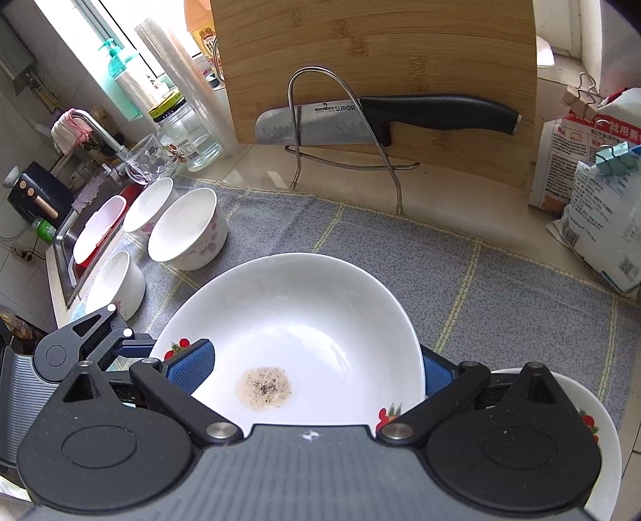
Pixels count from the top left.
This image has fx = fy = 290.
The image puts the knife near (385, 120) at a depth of 21.4 cm.
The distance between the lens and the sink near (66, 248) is 79.5 cm.
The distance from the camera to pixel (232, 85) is 31.2 cm.
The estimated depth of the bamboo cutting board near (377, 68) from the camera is 20.1 cm.
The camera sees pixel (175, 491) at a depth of 3.7 cm.
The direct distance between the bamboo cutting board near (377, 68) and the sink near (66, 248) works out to 110.0 cm.
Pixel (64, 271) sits 61.8 cm from the camera.
